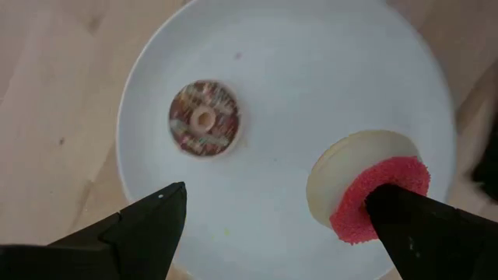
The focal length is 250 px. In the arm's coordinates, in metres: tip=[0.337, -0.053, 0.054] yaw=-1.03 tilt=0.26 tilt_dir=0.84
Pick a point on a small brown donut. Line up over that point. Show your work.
Small brown donut: pixel (204, 117)
Going straight down, the gripper lands at: (273, 162)
Gap right in the picture ≈ -0.043 m
Gap up in the picture ≈ 0.030 m
Picture right, in the arm's axes = (cos(yaw), sin(yaw)) = (cos(-1.03), sin(-1.03)) = (0.515, -0.857)
Picture up, in the arm's axes = (-sin(yaw), cos(yaw)) = (0.857, 0.515)
Move = gap right × picture right + gap up × picture up = -0.043 × (0.515, -0.857) + 0.030 × (0.857, 0.515) = (0.004, 0.052) m
Target = tip + move = (0.337, -0.053) + (0.004, 0.052) = (0.341, -0.001) m
Length of the move = √(0.004² + 0.052²) = 0.052 m
Lined up before moving (within 0.02 m)? 0.052 ≥ 0.02, so no
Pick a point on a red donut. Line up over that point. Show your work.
Red donut: pixel (369, 187)
Going straight down, the gripper lands at: (273, 162)
Gap right in the picture ≈ 0.034 m
Gap up in the picture ≈ 0.005 m, after correcting for the viewing angle (in raw pixels, the point is below the landing spot)
Picture right, in the arm's axes = (cos(yaw), sin(yaw)) = (cos(-1.03), sin(-1.03)) = (0.515, -0.857)
Picture up, in the arm's axes = (-sin(yaw), cos(yaw)) = (0.857, 0.515)
Move = gap right × picture right + gap up × picture up = 0.034 × (0.515, -0.857) + 0.005 × (0.857, 0.515) = (0.022, -0.027) m
Target = tip + move = (0.337, -0.053) + (0.022, -0.027) = (0.359, -0.080) m
Length of the move = √(0.022² + (-0.027)²) = 0.035 m
Lined up before moving (within 0.02 m)? 0.035 ≥ 0.02, so no
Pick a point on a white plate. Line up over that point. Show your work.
White plate: pixel (312, 63)
Going straight down, the gripper lands at: (273, 162)
Gap right in the picture ≈ 0.024 m
Gap up in the picture ≈ 0.064 m
Picture right, in the arm's axes = (cos(yaw), sin(yaw)) = (cos(-1.03), sin(-1.03)) = (0.515, -0.857)
Picture up, in the arm's axes = (-sin(yaw), cos(yaw)) = (0.857, 0.515)
Move = gap right × picture right + gap up × picture up = 0.024 × (0.515, -0.857) + 0.064 × (0.857, 0.515) = (0.067, 0.012) m
Target = tip + move = (0.337, -0.053) + (0.067, 0.012) = (0.404, -0.041) m
Length of the move = √(0.067² + 0.012²) = 0.068 m
Lined up before moving (within 0.02 m)? 0.068 ≥ 0.02, so no
